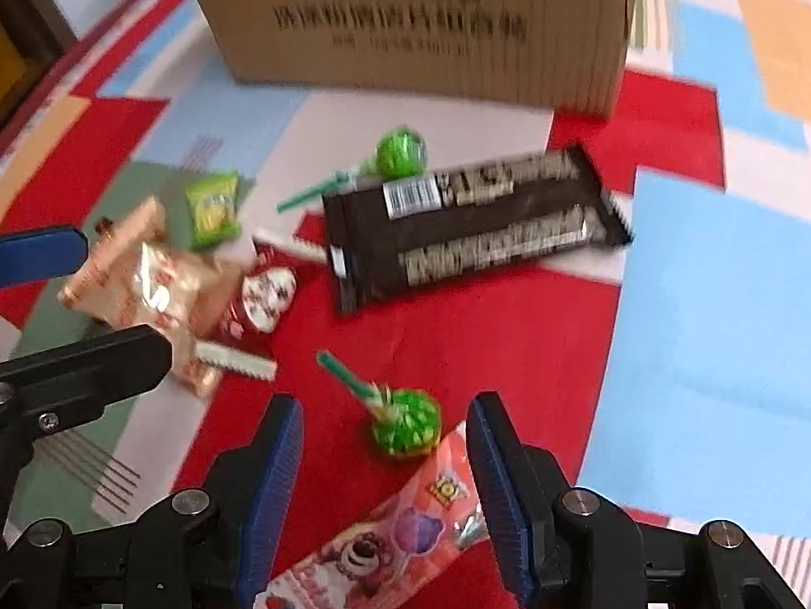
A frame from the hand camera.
Which of the long black packet at <477, 222> or the pink packet at <370, 568> survives longer if the picture is cropped downward from its top?
the pink packet
A scanner reads this picture one horizontal line at a time, beginning with the bottom line. Which of the long black packet at <477, 222> or the pink packet at <370, 568> does it reach first?
the pink packet
